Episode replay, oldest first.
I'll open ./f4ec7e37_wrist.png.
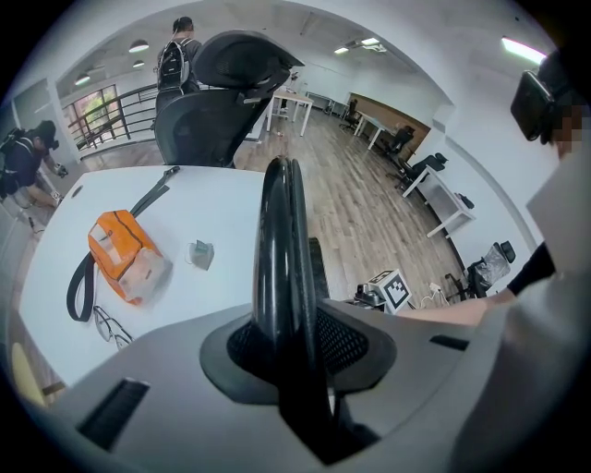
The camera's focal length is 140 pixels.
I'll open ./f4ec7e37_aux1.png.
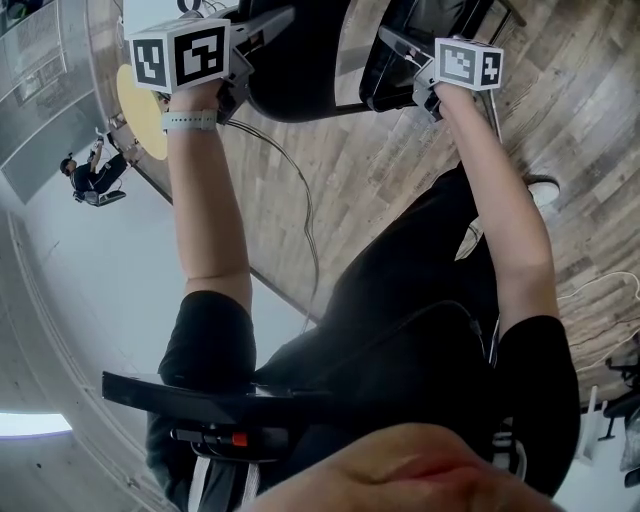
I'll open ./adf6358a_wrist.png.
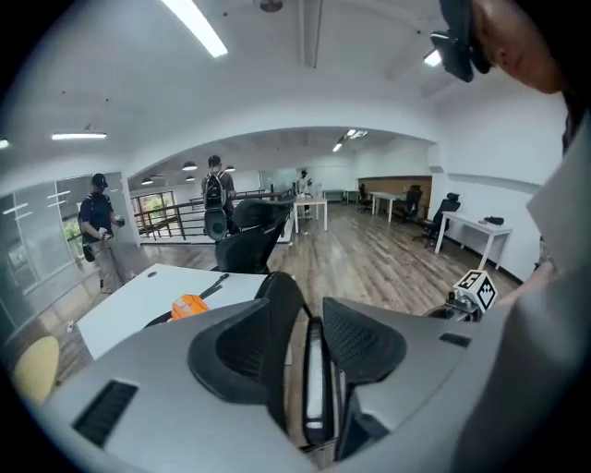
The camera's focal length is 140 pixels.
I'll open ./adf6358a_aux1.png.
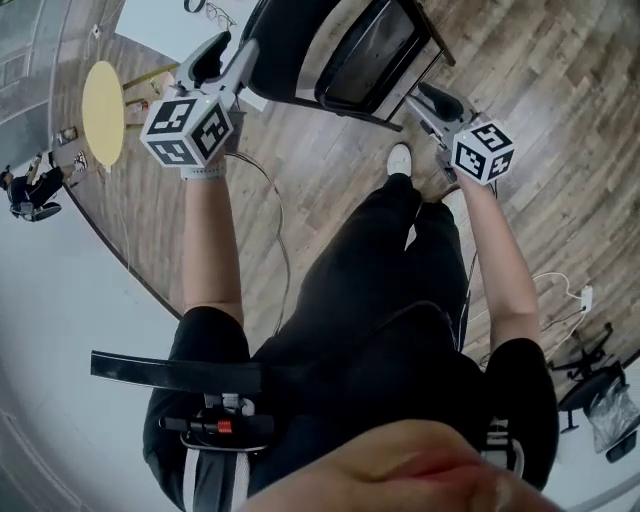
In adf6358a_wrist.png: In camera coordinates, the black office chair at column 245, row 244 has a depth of 0.62 m.
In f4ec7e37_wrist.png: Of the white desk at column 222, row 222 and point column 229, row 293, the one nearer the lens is point column 229, row 293.
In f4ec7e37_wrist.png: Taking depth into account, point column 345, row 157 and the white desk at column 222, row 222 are 2.89 m apart.
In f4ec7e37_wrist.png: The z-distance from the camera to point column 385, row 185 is 2.28 m.
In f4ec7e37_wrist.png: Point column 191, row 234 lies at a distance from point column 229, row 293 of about 0.14 m.
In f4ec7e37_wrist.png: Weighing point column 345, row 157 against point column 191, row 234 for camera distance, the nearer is point column 191, row 234.
